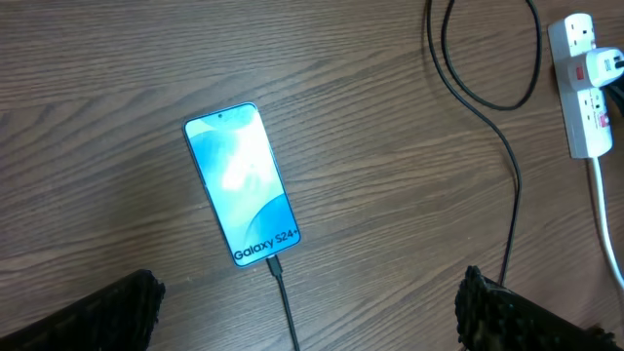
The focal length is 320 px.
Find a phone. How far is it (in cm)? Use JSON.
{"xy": [226, 135], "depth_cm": 31.6}
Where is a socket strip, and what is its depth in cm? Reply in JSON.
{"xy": [570, 32], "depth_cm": 43.7}
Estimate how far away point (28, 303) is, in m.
0.28
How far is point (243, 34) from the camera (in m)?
0.33
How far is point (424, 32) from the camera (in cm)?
39.5
